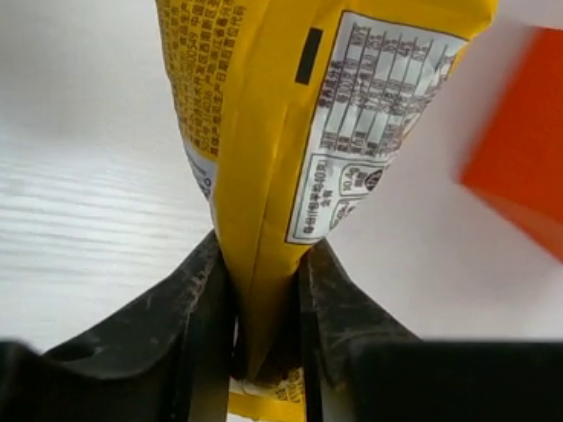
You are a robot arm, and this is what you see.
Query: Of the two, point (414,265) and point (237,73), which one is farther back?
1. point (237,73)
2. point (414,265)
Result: 2. point (414,265)
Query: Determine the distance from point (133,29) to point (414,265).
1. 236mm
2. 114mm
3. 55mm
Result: 1. 236mm
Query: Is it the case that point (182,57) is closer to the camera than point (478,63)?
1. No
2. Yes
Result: 2. Yes
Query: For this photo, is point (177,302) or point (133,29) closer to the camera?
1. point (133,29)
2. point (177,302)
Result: 2. point (177,302)
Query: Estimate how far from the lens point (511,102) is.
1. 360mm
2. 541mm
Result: 1. 360mm
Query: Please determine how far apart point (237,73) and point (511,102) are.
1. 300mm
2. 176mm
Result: 1. 300mm
